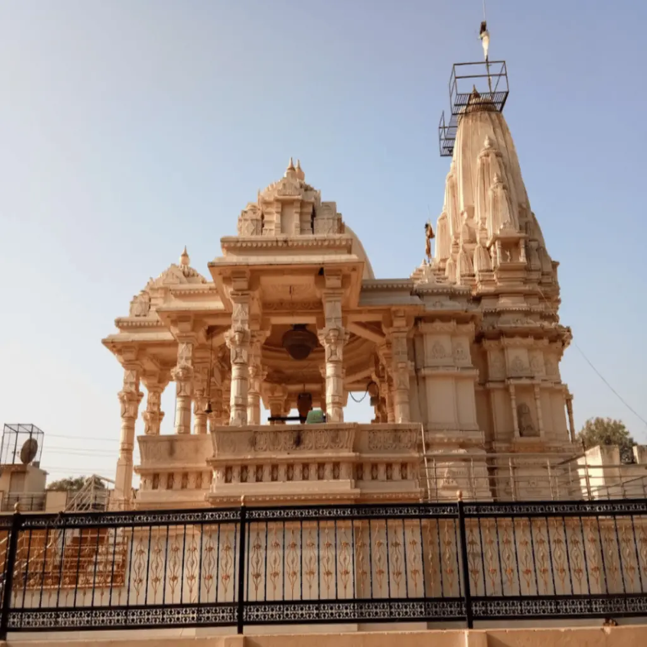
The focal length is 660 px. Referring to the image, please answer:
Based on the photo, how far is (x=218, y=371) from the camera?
819 inches

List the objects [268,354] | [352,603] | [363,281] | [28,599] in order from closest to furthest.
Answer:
[352,603]
[28,599]
[363,281]
[268,354]

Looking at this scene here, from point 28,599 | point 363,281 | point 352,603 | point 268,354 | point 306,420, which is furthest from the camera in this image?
point 268,354

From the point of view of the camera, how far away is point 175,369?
54.2 feet

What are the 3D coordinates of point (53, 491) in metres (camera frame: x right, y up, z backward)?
(-8.20, -5.11, -20.11)

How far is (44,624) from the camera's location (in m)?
6.51

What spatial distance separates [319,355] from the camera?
21516mm

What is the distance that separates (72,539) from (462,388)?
10856 mm

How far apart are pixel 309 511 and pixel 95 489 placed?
57.0 ft

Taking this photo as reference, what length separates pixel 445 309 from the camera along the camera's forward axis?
61.0 feet

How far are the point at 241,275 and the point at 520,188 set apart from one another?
1726cm

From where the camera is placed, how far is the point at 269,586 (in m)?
9.68

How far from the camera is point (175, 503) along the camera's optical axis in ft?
39.4

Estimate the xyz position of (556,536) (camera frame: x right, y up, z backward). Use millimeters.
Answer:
(3063, -2805, -8719)

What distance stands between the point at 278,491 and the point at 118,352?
938 cm

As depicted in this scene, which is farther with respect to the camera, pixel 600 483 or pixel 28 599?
pixel 600 483

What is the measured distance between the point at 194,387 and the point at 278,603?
12.3 metres

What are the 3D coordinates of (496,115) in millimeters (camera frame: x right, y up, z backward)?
(7670, 9207, -29312)

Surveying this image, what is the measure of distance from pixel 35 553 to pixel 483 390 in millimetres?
14083

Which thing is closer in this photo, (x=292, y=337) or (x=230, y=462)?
(x=230, y=462)

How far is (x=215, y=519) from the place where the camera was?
684 cm

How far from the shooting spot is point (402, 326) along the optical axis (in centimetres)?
1672

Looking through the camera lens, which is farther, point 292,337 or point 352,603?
point 292,337
